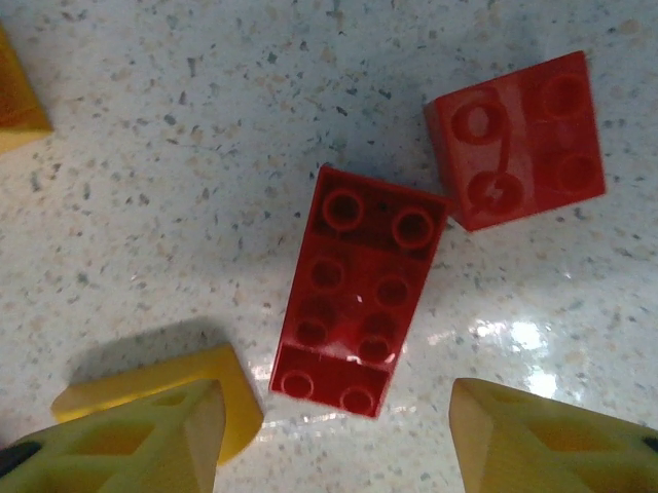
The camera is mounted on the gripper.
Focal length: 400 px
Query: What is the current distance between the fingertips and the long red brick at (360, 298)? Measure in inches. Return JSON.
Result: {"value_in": 1.0}
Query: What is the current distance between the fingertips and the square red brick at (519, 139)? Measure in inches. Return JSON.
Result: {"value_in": 2.8}
